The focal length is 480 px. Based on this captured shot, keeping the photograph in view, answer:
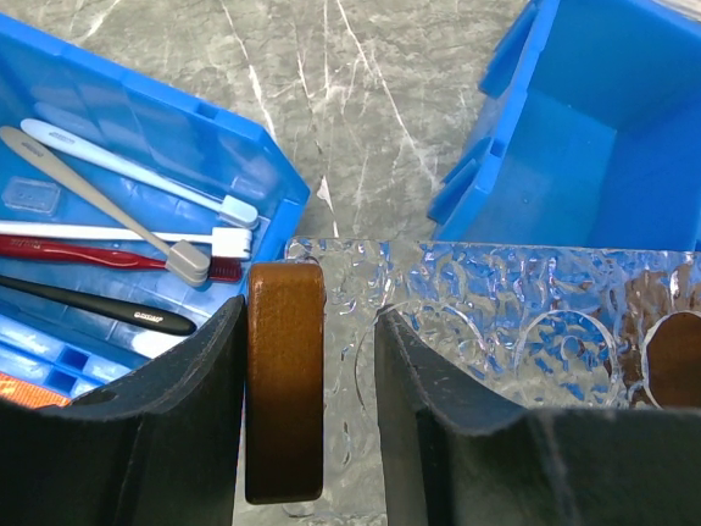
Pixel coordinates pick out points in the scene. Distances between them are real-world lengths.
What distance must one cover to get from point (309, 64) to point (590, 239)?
0.927 feet

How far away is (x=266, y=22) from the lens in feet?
1.33

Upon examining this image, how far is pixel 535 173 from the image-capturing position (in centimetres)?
41.8

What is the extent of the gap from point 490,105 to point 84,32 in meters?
0.34

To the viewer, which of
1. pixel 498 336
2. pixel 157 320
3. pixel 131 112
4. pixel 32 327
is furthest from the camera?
pixel 157 320

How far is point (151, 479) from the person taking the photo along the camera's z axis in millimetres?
61

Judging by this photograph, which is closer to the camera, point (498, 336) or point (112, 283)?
point (498, 336)

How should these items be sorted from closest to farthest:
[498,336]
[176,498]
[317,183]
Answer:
[176,498], [498,336], [317,183]

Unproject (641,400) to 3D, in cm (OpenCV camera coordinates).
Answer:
(9.7, 4.6, 16.1)

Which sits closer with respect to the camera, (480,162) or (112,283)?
(480,162)

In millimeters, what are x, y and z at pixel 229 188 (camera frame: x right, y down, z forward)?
(-85, -53, 334)

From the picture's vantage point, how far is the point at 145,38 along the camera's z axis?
0.38 meters

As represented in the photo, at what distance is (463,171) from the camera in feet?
1.00

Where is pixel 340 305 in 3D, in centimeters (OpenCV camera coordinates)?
(-0.3, 1.3, 14.8)

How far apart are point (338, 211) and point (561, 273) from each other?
0.23 meters

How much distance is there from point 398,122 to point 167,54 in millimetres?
198

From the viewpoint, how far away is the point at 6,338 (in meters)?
0.21

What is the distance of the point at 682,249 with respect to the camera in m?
0.30

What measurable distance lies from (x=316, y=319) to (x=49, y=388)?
16.3 centimetres

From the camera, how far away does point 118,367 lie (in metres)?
0.22

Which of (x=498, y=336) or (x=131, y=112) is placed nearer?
(x=498, y=336)

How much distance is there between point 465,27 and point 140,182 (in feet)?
1.06

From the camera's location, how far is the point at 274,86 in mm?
393
